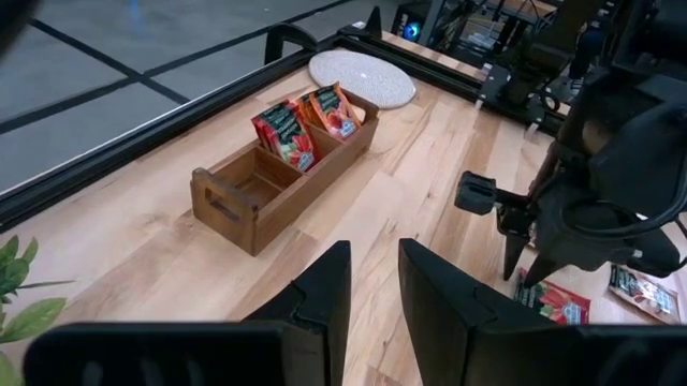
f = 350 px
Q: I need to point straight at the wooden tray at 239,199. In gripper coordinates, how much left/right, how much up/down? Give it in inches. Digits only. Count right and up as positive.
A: -3.9, -1.8
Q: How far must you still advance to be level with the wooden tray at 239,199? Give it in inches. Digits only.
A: 6.8
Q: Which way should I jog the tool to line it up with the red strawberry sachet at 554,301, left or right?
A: right
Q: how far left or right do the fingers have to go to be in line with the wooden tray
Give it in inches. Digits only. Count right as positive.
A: -3.9
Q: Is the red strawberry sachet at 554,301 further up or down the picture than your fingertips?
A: down
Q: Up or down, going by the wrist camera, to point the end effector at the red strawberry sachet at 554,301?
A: down
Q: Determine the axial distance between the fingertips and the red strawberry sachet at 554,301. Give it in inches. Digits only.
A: 8.1
